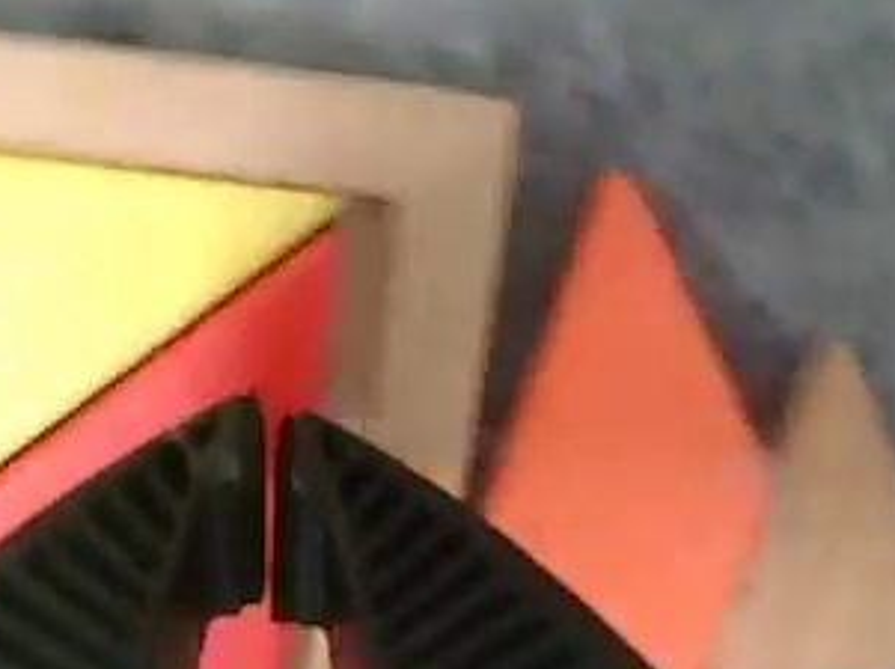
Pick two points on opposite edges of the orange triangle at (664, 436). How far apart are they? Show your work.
Actual size ≈ 2.4 cm
Edges: (525, 388), (764, 471)
Size in the image = √((764 - 525)² + (471 - 388)²) = 253 px
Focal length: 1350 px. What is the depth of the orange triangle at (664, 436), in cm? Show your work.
Depth = focal length × actual size / size in the image = 1350 × 2.4 / 253 = 12.8 cm
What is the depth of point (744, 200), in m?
0.131
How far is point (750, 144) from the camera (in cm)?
13.0
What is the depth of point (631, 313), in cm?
12.6
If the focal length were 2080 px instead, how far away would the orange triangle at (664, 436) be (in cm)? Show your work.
Depth = focal length × actual size / size in the image = 2080 × 2.4 / 253 = 19.7 cm
